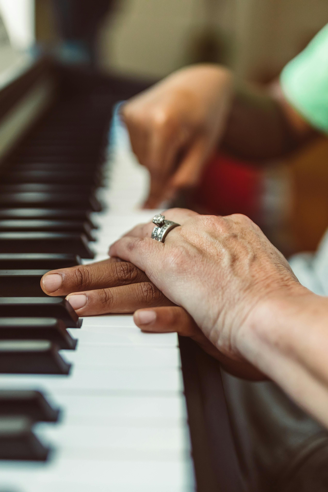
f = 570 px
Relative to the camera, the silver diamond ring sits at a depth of 30.4 cm.
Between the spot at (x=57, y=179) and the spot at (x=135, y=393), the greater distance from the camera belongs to the spot at (x=57, y=179).
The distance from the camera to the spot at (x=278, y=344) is 25.6 cm.
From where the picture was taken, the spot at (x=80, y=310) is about 28.3 cm away.
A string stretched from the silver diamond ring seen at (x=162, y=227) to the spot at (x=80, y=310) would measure 6.2 cm.
